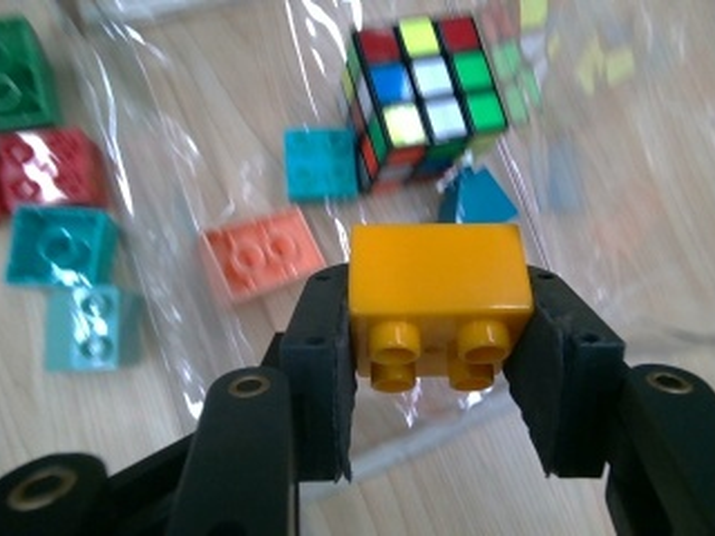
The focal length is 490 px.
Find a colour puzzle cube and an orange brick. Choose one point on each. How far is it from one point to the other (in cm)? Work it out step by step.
Colour puzzle cube: pixel (425, 94), depth ≈ 19.8 cm
Orange brick: pixel (258, 257), depth ≈ 20.5 cm
Difference across the image ≈ 9.7 cm
Depth difference = 20.5 - 19.8 = 0.7 cm
Straight-line distance = √(difference across the image² + depth difference²) = √(9.7² + 0.7²) = 9.7 cm
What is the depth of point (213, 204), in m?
0.228
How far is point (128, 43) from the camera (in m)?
0.231
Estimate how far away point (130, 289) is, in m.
0.214
